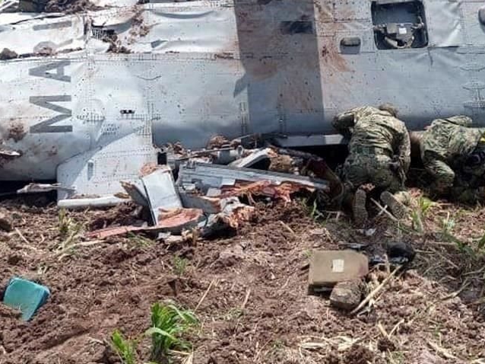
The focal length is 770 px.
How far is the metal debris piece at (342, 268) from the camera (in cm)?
496.5
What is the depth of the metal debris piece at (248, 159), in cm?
662.1
